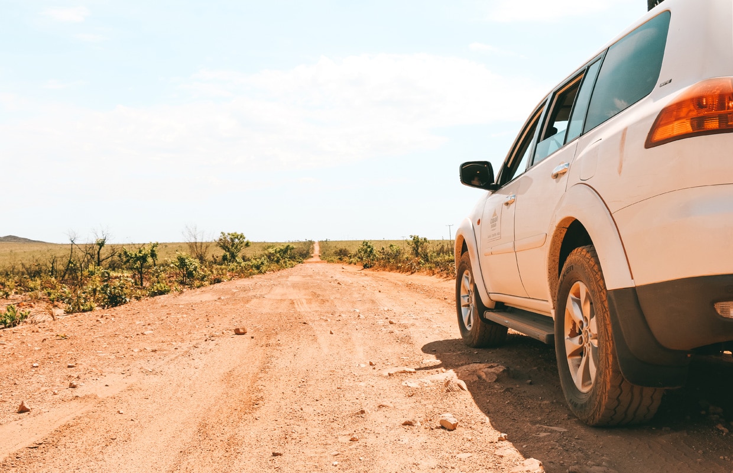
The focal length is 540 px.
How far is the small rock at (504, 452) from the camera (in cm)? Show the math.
Edge pixels: (494, 453), (517, 451)
True size ≈ 11.2 cm
Apparent size = sqrt((517 - 494)^2 + (453 - 451)^2) = 23 px
Distance = focal length * true size / apparent size = 540 * 11.2 / 23 = 263.0 cm
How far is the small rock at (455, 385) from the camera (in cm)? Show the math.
Edge pixels: (443, 385), (465, 383)
True size ≈ 15.5 cm
Apparent size = sqrt((465 - 443)^2 + (385 - 383)^2) = 22 px
Distance = focal length * true size / apparent size = 540 * 15.5 / 22 = 380.5 cm
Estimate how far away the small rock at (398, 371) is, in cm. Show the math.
Edge pixels: (381, 372), (414, 369)
True size ≈ 27.2 cm
Apparent size = sqrt((414 - 381)^2 + (372 - 369)^2) = 33 px
Distance = focal length * true size / apparent size = 540 * 27.2 / 33 = 445.1 cm
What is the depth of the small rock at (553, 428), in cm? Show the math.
Edge pixels: (535, 425), (566, 430)
True size ≈ 17.2 cm
Apparent size = sqrt((566 - 535)^2 + (430 - 425)^2) = 31 px
Distance = focal length * true size / apparent size = 540 * 17.2 / 31 = 299.6 cm
